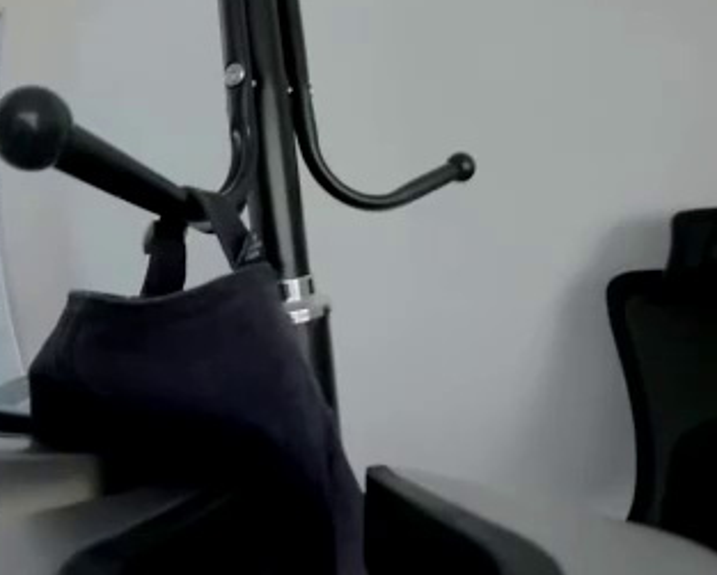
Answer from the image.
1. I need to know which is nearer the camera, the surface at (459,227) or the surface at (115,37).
surface at (459,227)
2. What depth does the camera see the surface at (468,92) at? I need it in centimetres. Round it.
70
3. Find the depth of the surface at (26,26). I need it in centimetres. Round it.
97
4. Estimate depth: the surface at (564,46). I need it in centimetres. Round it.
61
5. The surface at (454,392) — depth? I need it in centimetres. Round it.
82
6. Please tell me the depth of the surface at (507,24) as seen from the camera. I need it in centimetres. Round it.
64
